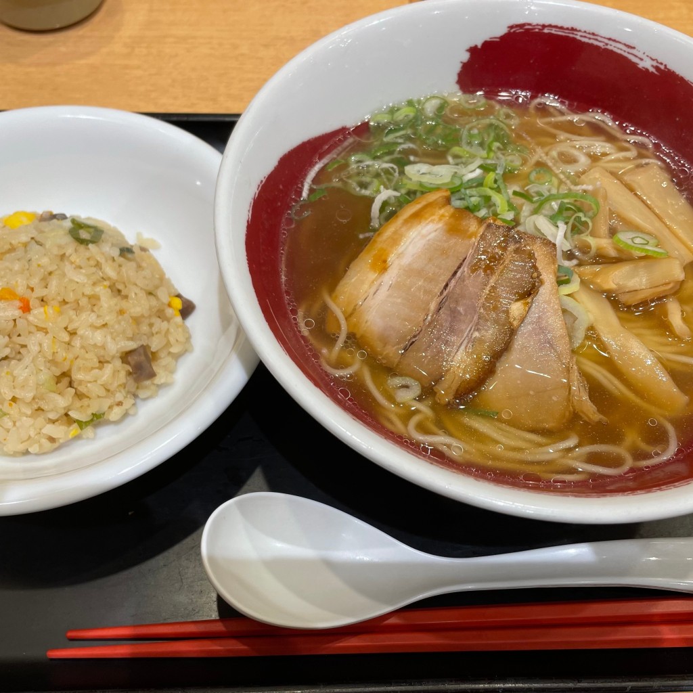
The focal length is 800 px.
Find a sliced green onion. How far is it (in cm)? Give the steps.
Position in the image: (568, 197)
Edge pixels: (539, 200), (598, 200)
Apparent span = 598 − 539 = 59 px
Actual span ≈ 2.2 cm
Distance from the camera = focal length × actual span / apparent span = 800 × 2.2 / 59 = 29.8 cm
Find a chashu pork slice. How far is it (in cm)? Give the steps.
Position in the image: (539, 364)
Edge pixels: (535, 429), (547, 240)
Apparent span = √((547 − 535)² + (429 − 240)²) = 189 px
Actual span ≈ 6.4 cm
Distance from the camera = focal length × actual span / apparent span = 800 × 6.4 / 189 = 27.1 cm
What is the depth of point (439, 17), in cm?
30.9
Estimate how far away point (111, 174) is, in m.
0.367
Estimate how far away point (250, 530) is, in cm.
27.5
